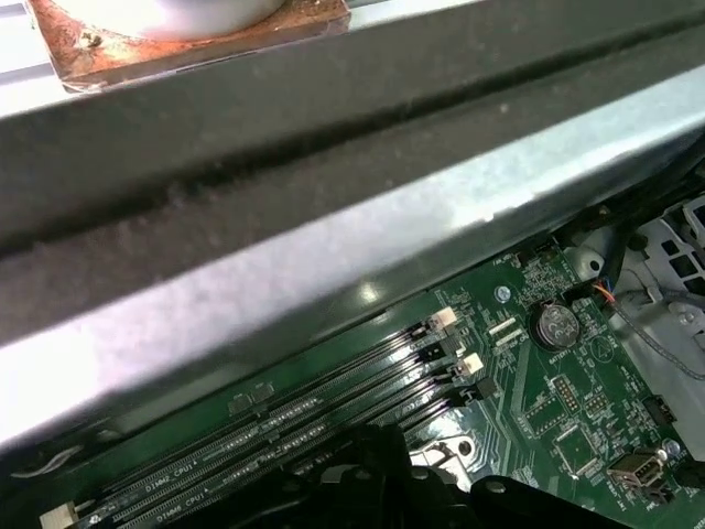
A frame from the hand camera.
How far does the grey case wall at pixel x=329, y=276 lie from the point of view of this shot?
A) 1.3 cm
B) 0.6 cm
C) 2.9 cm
C
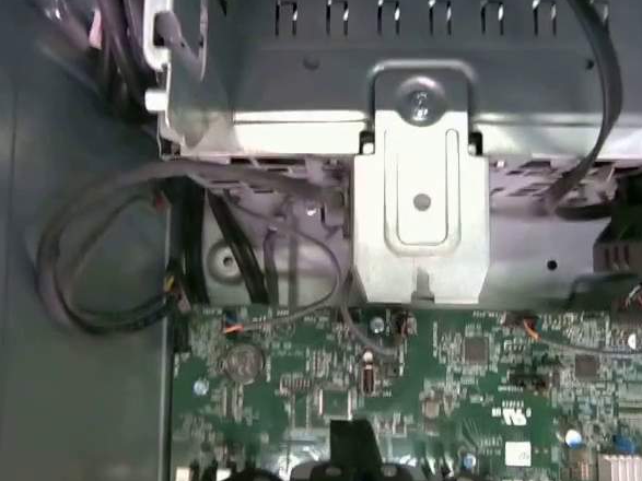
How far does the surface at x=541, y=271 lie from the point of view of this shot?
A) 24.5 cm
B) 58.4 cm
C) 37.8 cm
A
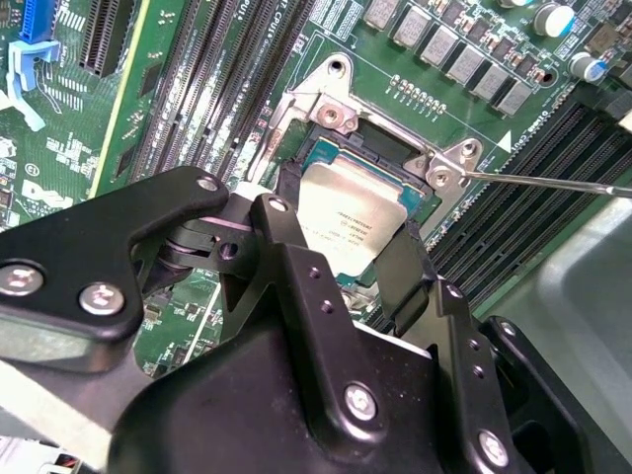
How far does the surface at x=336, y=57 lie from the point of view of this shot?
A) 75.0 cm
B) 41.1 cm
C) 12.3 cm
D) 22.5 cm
C
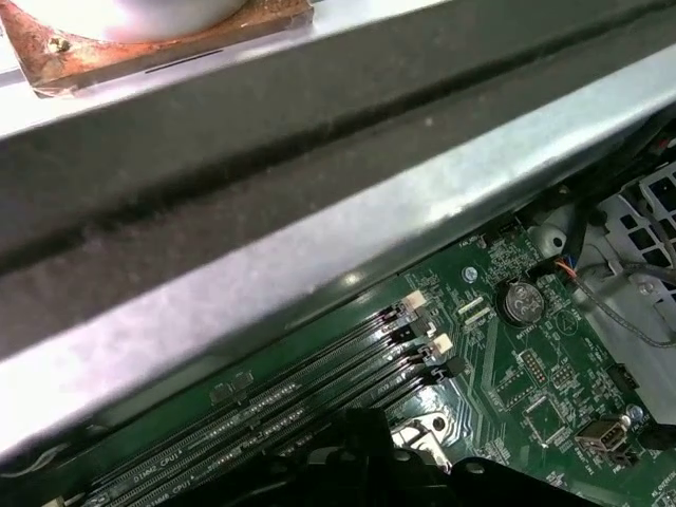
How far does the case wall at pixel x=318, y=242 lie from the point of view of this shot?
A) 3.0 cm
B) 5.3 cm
A
